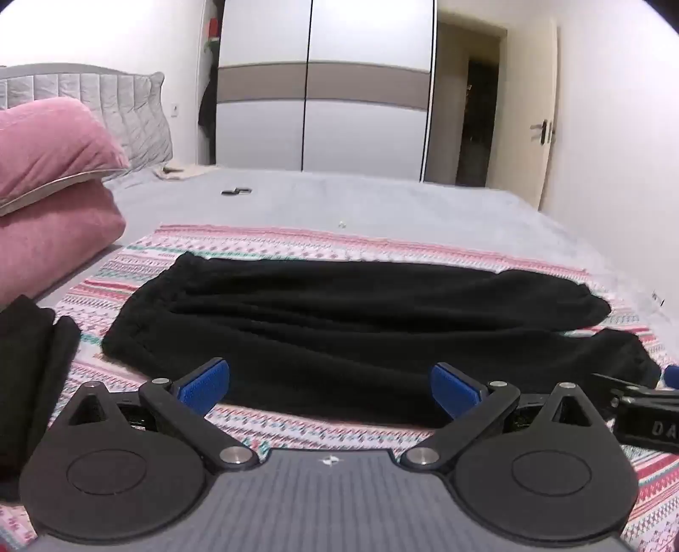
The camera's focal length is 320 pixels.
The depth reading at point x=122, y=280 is 0.41 m.
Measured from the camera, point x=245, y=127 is 1.93 m away.
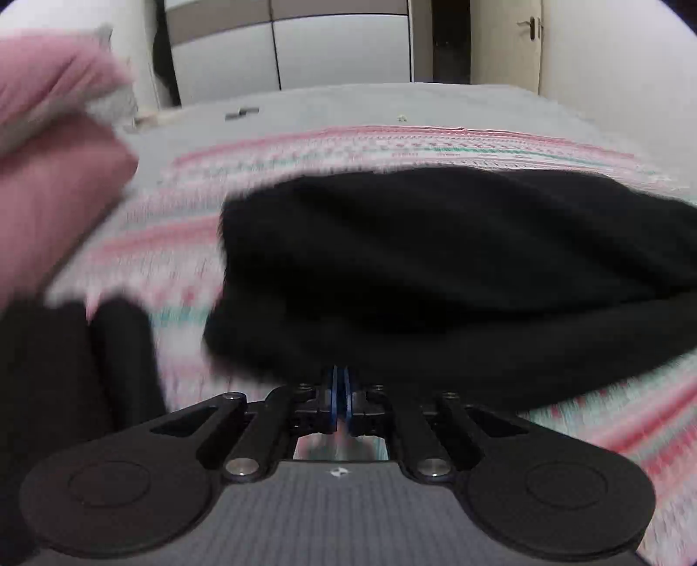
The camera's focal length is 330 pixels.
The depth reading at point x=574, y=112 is 0.78 m.
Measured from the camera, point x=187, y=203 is 0.34 m away.
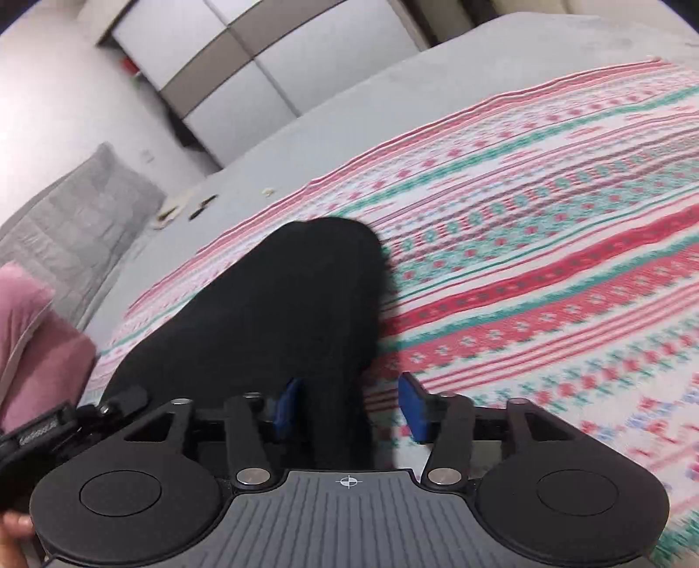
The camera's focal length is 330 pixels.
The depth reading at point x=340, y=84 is 1.51 m.
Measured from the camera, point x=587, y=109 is 0.19 m away.
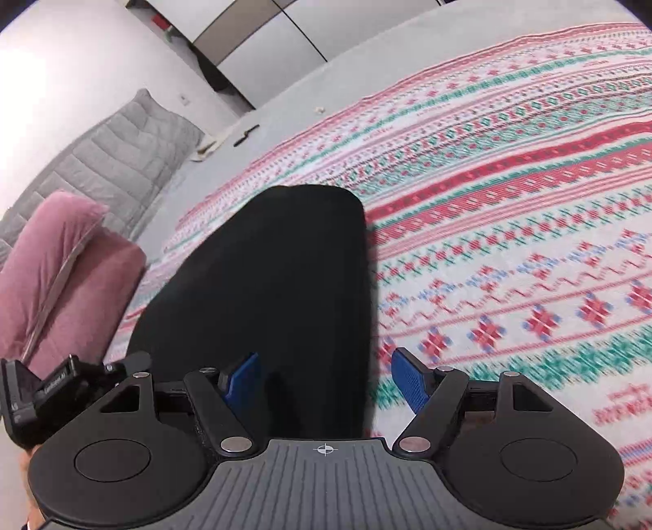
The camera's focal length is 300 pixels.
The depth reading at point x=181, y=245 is 0.52 m.
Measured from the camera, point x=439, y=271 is 0.15 m away.
